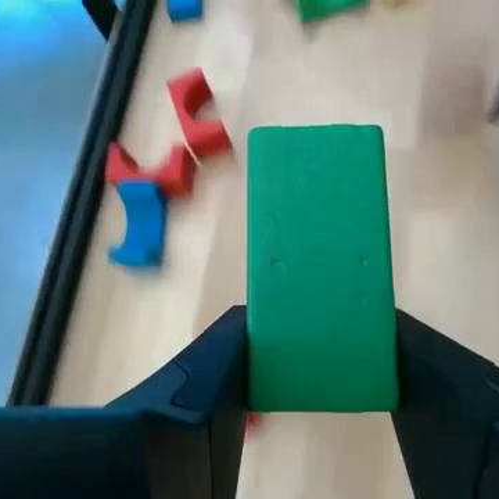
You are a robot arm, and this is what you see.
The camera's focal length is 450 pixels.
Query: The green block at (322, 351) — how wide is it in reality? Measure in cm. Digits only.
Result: 2.8
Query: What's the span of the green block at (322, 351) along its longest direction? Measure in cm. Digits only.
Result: 5.7
